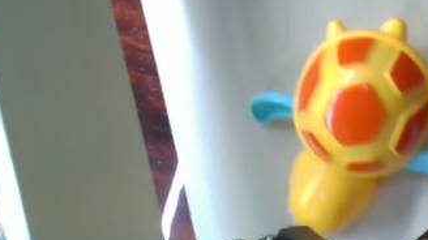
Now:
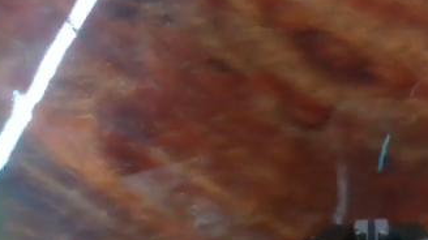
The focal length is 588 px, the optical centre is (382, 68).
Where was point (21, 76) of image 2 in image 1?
hidden
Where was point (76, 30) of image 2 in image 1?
hidden
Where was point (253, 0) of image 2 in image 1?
out of view
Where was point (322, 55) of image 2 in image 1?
out of view
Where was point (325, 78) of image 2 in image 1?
out of view
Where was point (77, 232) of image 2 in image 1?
hidden
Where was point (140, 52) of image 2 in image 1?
hidden
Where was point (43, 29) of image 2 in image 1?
hidden
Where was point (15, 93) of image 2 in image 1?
hidden
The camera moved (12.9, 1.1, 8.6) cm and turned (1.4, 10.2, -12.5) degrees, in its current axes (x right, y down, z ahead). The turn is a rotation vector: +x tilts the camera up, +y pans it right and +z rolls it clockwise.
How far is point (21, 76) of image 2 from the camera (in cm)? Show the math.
Same point in image 1: hidden, so can't triangulate
Depth ≈ 48.2 cm
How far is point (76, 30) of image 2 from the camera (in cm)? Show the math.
Same point in image 1: hidden, so can't triangulate
Depth ≈ 48.0 cm
